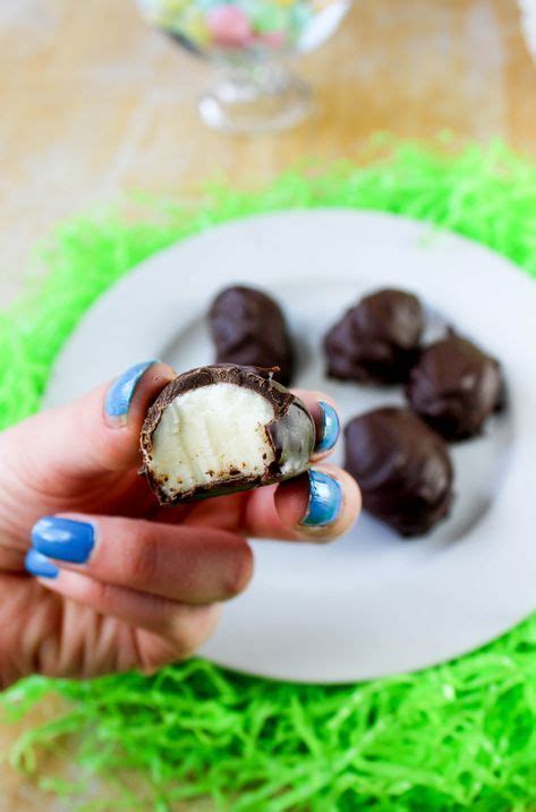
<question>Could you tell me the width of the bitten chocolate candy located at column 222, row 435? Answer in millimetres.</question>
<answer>34 mm</answer>
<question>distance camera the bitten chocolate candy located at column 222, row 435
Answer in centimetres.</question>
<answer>25.2 cm</answer>
